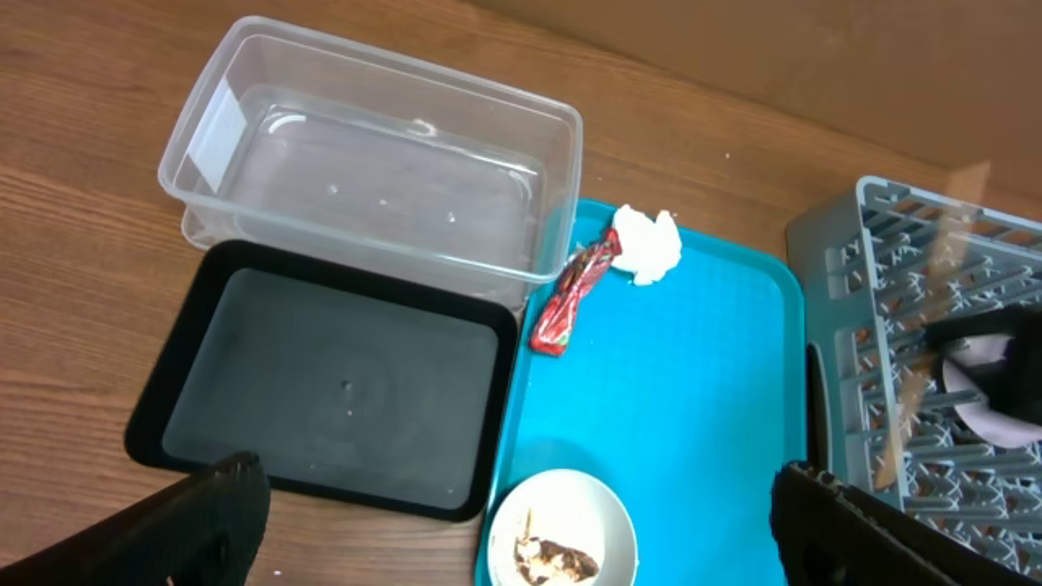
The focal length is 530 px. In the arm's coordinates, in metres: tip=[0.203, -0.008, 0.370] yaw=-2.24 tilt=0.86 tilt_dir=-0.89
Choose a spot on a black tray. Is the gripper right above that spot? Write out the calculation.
Black tray: at (334, 367)
Where the gripper would land: (404, 498)
Error right in the picture ≈ -0.070 m
Error up in the picture ≈ 0.106 m
Picture right, in the arm's axes = (cos(yaw), sin(yaw)) = (cos(-2.24), sin(-2.24)) = (-0.620, -0.784)
Picture up, in the arm's axes = (-sin(yaw), cos(yaw)) = (0.784, -0.620)
Move = error right × picture right + error up × picture up = -0.070 × (-0.620, -0.784) + 0.106 × (0.784, -0.620) = (0.127, -0.011) m
New position = tip + move = (0.203, -0.008) + (0.127, -0.011) = (0.330, -0.019) m
Distance to move = √(0.127² + (-0.011)²) = 0.127 m
Lined up (within 0.02 m)? 0.127 ≥ 0.02, so no
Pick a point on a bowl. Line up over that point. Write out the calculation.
Bowl: at (562, 507)
Where the gripper would land: (404, 498)
Error right in the picture ≈ 0.130 m
Error up in the picture ≈ -0.006 m
Picture right, in the arm's axes = (cos(yaw), sin(yaw)) = (cos(-2.24), sin(-2.24)) = (-0.620, -0.784)
Picture up, in the arm's axes = (-sin(yaw), cos(yaw)) = (0.784, -0.620)
Move = error right × picture right + error up × picture up = 0.130 × (-0.620, -0.784) + (-0.006) × (0.784, -0.620) = (-0.085, -0.098) m
New position = tip + move = (0.203, -0.008) + (-0.085, -0.098) = (0.118, -0.106) m
Distance to move = √((-0.085)² + (-0.098)²) = 0.130 m
Lined up to begin with (within 0.02 m)? 0.130 ≥ 0.02, so no
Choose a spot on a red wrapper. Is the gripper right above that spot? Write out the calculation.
Red wrapper: at (556, 326)
Where the gripper would land: (404, 498)
Error right in the picture ≈ 0.124 m
Error up in the picture ≈ 0.153 m
Picture right, in the arm's axes = (cos(yaw), sin(yaw)) = (cos(-2.24), sin(-2.24)) = (-0.620, -0.784)
Picture up, in the arm's axes = (-sin(yaw), cos(yaw)) = (0.784, -0.620)
Move = error right × picture right + error up × picture up = 0.124 × (-0.620, -0.784) + 0.153 × (0.784, -0.620) = (0.043, -0.192) m
New position = tip + move = (0.203, -0.008) + (0.043, -0.192) = (0.246, -0.200) m
Distance to move = √(0.043² + (-0.192)²) = 0.197 m
Lined up (within 0.02 m)? 0.197 ≥ 0.02, so no
